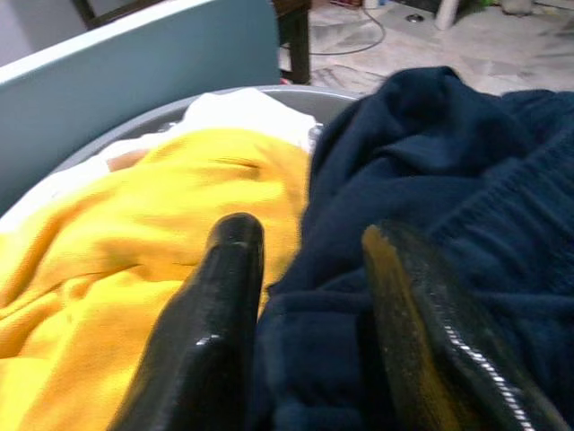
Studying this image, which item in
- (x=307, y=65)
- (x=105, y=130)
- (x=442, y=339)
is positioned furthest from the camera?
(x=307, y=65)

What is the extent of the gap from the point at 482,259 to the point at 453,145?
0.063 m

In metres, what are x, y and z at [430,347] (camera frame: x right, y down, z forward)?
(0.024, 0.022, 0.061)

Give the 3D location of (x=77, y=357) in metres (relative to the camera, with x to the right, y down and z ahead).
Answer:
(-0.080, 0.054, 0.138)

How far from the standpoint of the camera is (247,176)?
0.184 metres

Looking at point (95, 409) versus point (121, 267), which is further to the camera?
point (121, 267)

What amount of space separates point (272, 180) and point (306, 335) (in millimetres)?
93

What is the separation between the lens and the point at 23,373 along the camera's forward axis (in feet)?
0.449

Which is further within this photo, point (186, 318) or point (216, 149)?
point (216, 149)

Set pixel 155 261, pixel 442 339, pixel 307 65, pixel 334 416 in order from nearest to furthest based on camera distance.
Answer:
pixel 442 339
pixel 334 416
pixel 155 261
pixel 307 65

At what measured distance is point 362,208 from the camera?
0.150m

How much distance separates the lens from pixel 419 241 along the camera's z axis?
0.080 meters

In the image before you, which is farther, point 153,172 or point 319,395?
point 153,172

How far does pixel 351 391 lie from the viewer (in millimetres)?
103

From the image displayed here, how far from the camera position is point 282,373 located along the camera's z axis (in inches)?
4.14

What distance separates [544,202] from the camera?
115mm

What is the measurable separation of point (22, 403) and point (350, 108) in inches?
8.05

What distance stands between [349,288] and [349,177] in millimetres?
68

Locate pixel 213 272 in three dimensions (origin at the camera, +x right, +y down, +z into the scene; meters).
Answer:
(-0.014, 0.011, 0.070)

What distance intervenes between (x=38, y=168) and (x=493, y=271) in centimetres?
29.5

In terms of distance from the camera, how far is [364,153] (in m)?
0.184

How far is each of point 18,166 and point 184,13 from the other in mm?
175

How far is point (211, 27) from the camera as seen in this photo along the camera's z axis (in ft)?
1.057
